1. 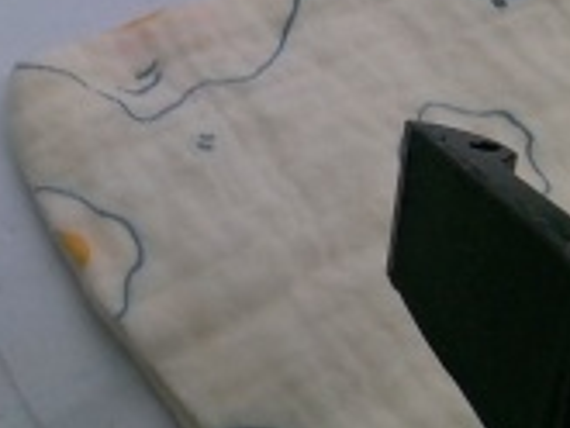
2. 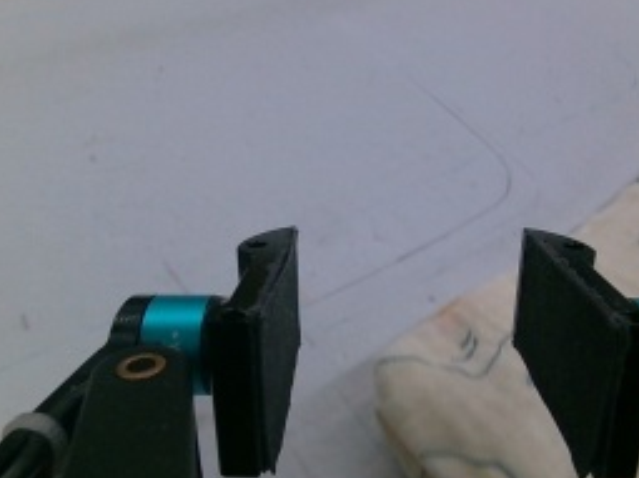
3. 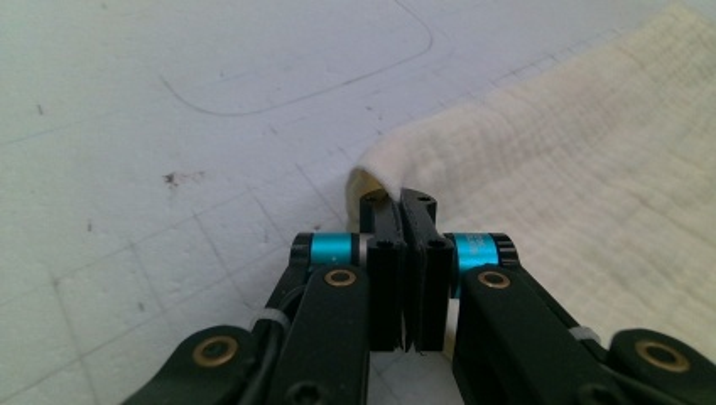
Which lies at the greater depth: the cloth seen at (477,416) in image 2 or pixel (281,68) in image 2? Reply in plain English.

Pixel (281,68) in image 2 sits farther back.

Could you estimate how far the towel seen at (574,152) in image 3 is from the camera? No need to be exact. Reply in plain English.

Roughly 0.17 meters.

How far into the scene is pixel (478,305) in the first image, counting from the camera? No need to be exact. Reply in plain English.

Pixel (478,305) in the first image sits about 0.09 meters away.

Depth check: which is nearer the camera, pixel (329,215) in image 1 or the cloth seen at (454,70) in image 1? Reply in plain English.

Looks like pixel (329,215) in image 1.

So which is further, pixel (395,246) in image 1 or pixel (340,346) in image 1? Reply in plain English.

Pixel (340,346) in image 1 is the farther one.

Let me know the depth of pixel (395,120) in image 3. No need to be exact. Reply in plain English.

Around 0.16 meters.

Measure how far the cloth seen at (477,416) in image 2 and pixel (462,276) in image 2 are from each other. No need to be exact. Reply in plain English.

~0.08 meters

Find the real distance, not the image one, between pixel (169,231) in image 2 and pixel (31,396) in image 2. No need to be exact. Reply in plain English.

I'd say 0.07 meters.

